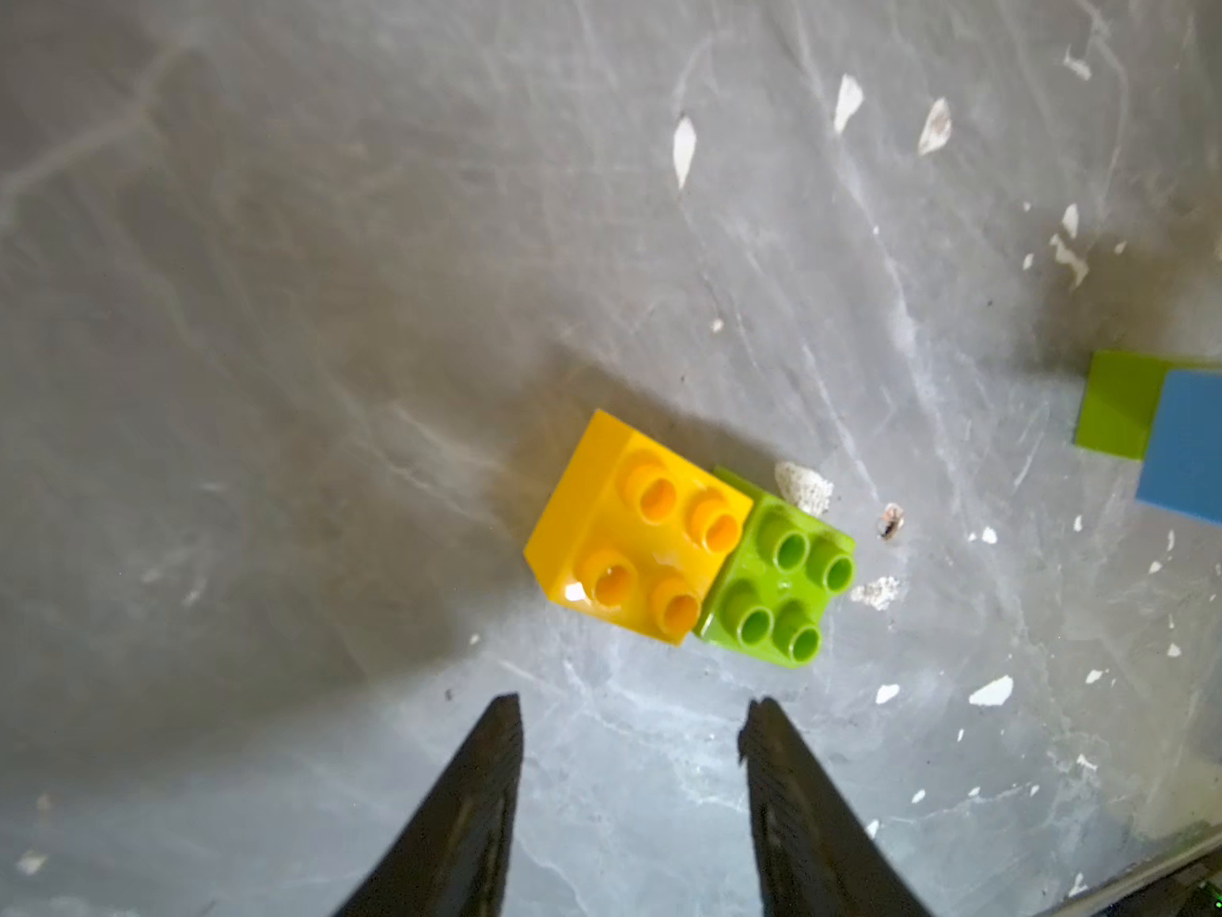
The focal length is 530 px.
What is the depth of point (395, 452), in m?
0.094
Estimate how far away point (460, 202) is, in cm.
9.0
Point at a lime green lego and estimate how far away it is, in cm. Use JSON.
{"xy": [787, 568], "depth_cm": 10.8}
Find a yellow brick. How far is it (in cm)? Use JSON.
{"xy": [639, 526], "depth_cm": 9.7}
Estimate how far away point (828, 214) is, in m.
0.122
